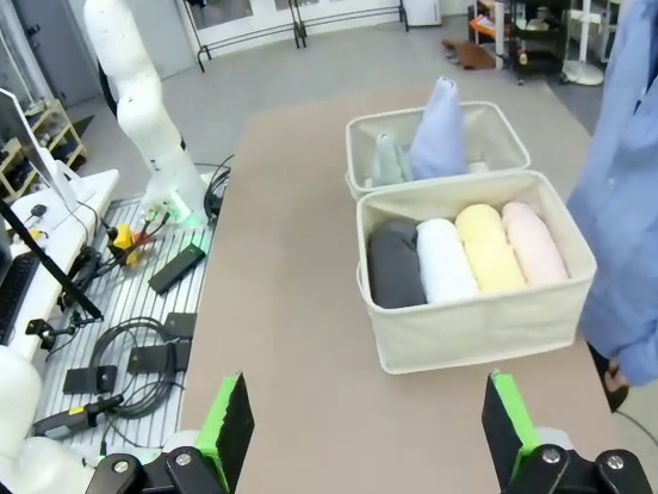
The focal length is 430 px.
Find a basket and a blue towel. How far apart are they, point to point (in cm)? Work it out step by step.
Basket: pixel (531, 320), depth ≈ 50.4 cm
Blue towel: pixel (438, 156), depth ≈ 70.2 cm
Offset in the image plane ≈ 26.3 cm
Depth offset = 70.2 - 50.4 = 19.8 cm
Straight-line distance = sqrt(offset in the image plane^2 + depth offset^2) = sqrt(26.3^2 + 19.8^2) = 32.9 cm
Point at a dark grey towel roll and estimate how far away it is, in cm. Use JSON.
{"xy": [393, 257], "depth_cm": 60.3}
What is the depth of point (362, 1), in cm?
375.0
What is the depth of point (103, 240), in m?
1.10
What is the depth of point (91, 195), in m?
1.15
